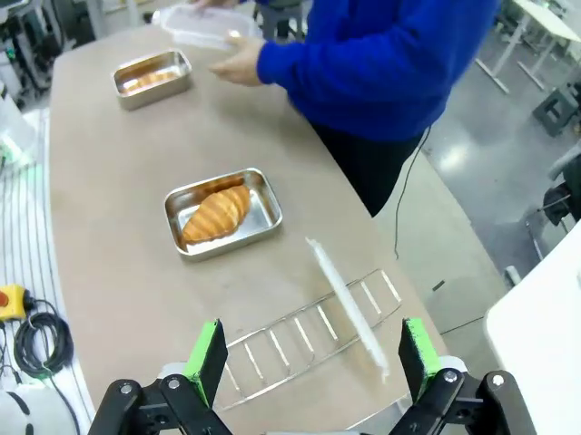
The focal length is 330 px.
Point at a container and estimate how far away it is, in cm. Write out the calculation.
Pixel: (263, 219)
Edges: (169, 230), (274, 195)
Apparent size = sqrt((274 - 169)^2 + (230 - 195)^2) = 111 px
Actual size: about 19.6 cm
Depth = focal length * actual size / apparent size = 330 * 19.6 / 111 = 58.3 cm
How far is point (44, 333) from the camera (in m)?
0.572
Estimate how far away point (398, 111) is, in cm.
53.6
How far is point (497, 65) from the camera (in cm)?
209.9
